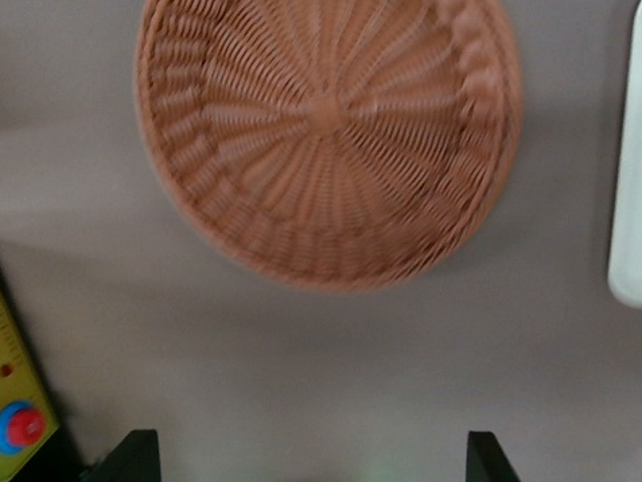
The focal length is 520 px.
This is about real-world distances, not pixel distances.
(1) How far do you reckon the spot at (81, 280) is from the spot at (62, 112)?
Solution: about 0.181 meters
(2) How far do you reckon the spot at (471, 12) is from the spot at (67, 339)?
Solution: about 0.552 meters
(3) How far do you reckon the spot at (349, 461) is from the spot at (556, 339)?
Solution: about 0.285 meters
(4) For the spot at (81, 280) and the spot at (556, 339), which is farther from the camera?
Solution: the spot at (81, 280)
(5) What distance separates the spot at (220, 206) from the camera?
Solution: about 0.471 meters
(6) How far away does the spot at (67, 339) sit from the point where this was shot?
Solution: about 0.624 meters
(7) Need depth of the spot at (471, 12) from the camera.
Solution: about 0.350 meters
(8) Which is at a greater distance from the camera, the spot at (62, 112) or the spot at (349, 461)?
Solution: the spot at (349, 461)
